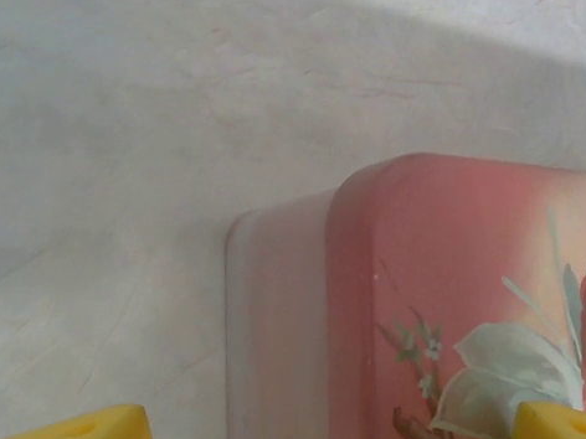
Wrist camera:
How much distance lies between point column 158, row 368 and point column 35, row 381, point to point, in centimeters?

approximately 3.2 centimeters

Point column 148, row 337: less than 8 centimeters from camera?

nope

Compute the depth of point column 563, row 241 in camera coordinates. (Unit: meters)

approximately 0.102 meters

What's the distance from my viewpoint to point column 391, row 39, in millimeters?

approximately 190 millimeters

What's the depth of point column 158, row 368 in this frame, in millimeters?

approximately 144 millimeters

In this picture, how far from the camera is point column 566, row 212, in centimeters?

approximately 10.4 centimeters

